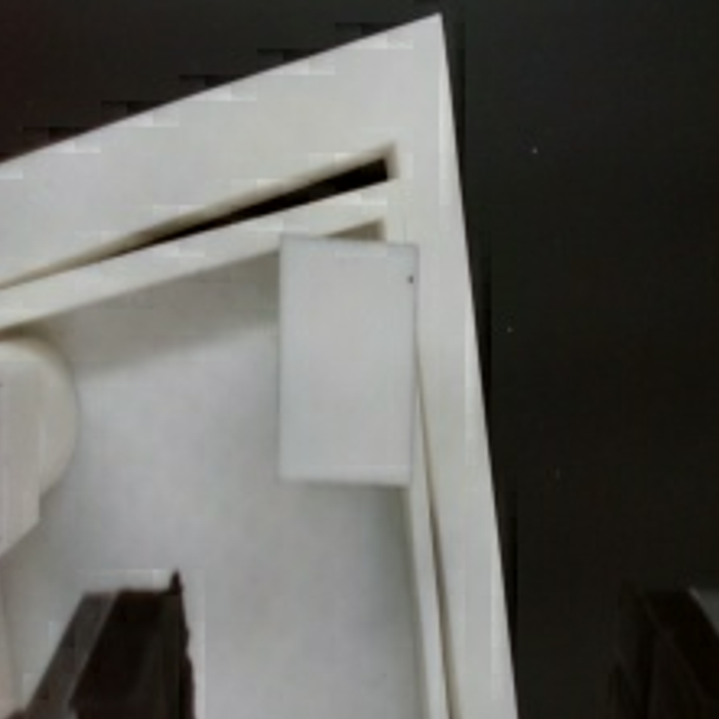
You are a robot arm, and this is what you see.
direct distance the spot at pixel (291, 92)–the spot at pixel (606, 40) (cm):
13
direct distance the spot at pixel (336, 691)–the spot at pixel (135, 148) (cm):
14
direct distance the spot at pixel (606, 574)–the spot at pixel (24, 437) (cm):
22
